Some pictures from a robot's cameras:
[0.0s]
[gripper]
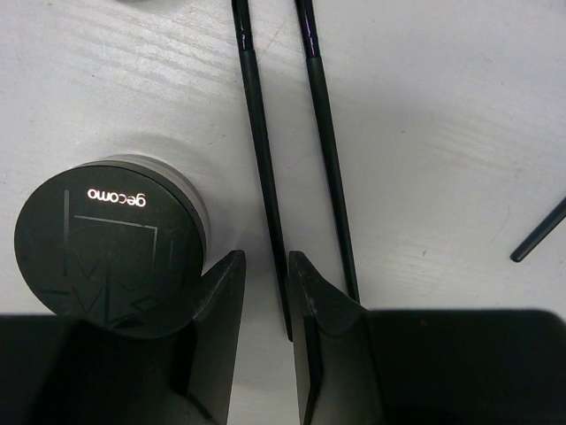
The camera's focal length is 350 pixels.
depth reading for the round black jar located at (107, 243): 11 cm
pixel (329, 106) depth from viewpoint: 13 cm
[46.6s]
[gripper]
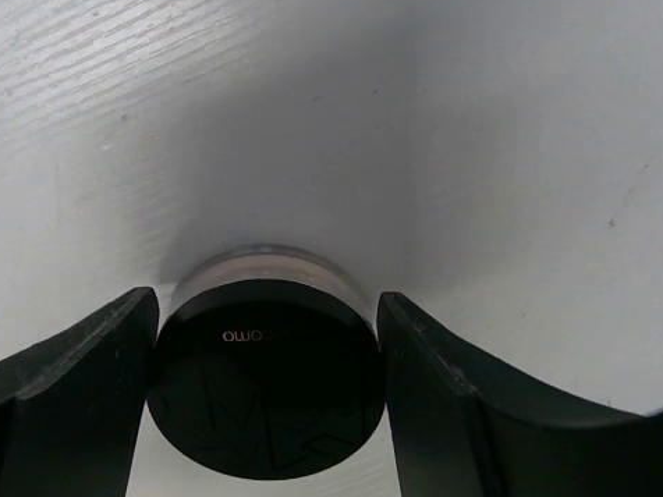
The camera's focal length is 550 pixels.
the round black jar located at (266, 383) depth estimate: 14 cm
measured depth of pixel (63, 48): 12 cm
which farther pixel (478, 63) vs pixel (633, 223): pixel (633, 223)
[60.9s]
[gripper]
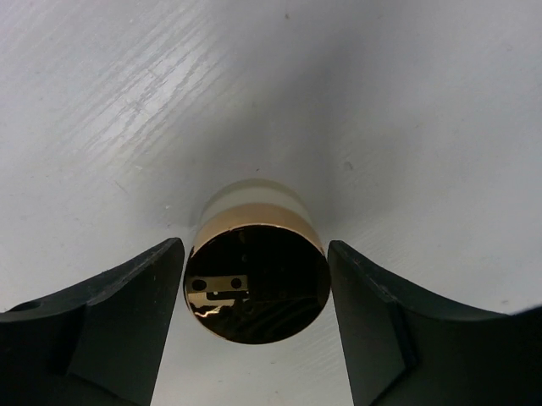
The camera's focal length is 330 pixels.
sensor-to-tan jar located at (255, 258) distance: 12 cm
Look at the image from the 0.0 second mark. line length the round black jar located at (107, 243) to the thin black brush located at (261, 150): 6 cm
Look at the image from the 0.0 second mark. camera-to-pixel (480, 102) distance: 14 cm
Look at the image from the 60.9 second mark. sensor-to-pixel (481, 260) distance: 18 cm
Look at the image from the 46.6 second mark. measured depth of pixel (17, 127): 13 cm
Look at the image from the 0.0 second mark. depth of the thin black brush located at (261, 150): 13 cm
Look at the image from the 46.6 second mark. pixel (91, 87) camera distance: 13 cm
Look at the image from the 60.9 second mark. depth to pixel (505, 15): 13 cm
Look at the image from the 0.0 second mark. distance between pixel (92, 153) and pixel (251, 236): 7 cm
